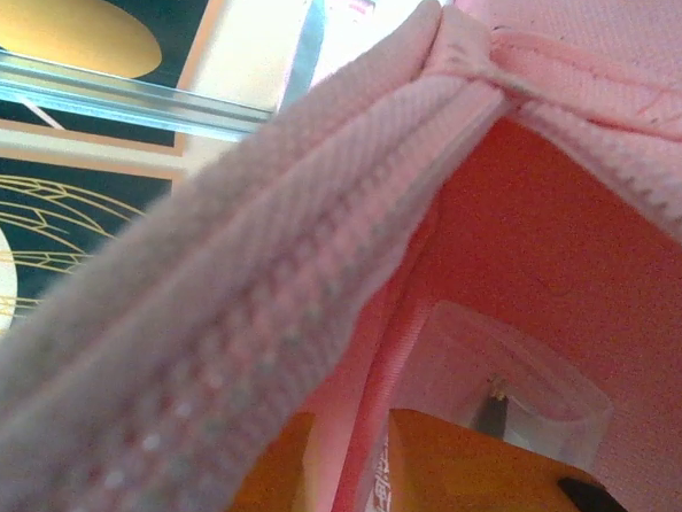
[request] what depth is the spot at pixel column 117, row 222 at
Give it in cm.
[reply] 56.7
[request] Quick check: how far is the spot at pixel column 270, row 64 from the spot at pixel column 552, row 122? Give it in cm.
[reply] 46.6
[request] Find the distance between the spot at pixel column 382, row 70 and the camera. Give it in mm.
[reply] 94
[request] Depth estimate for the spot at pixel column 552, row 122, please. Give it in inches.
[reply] 4.0
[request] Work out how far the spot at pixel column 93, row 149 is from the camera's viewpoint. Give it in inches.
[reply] 22.1
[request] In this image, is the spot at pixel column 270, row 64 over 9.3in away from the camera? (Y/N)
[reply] Y
